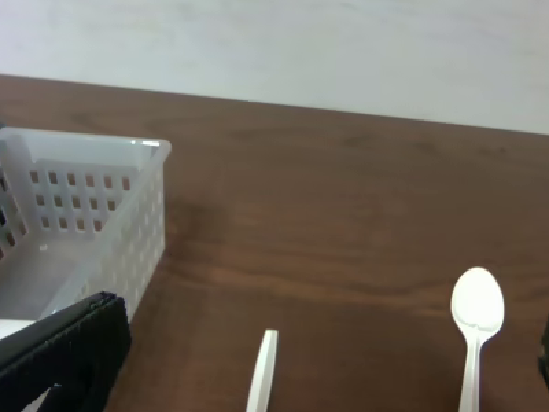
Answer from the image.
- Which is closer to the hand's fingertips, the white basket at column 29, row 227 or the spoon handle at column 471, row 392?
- the spoon handle
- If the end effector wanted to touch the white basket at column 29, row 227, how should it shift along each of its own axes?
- 0.236 m to the left; 0.110 m down; 0.220 m forward
